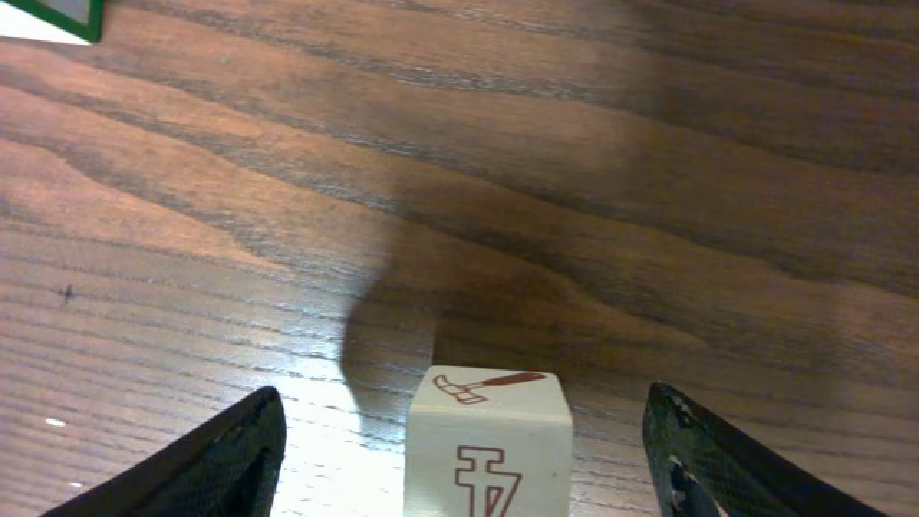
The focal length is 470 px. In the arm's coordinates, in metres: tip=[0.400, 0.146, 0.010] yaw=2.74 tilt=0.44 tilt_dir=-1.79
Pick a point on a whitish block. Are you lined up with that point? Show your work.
Whitish block: pixel (490, 417)
Spot straight below the gripper: (454, 427)
Gap right in the picture ≈ 0.007 m
Gap up in the picture ≈ 0.006 m
Picture right, in the arm's axes = (cos(yaw), sin(yaw)) = (cos(2.74), sin(2.74)) = (-0.920, 0.391)
Picture up, in the arm's axes = (-sin(yaw), cos(yaw)) = (-0.391, -0.920)
Move = gap right × picture right + gap up × picture up = 0.007 × (-0.920, 0.391) + 0.006 × (-0.391, -0.920) = (-0.009, -0.003) m
New position = tip + move = (0.400, 0.146) + (-0.009, -0.003) = (0.391, 0.143) m
Distance to move = √((-0.009)² + (-0.003)²) = 0.009 m
Lined up (within 0.02 m)? 0.009 < 0.02, so yes
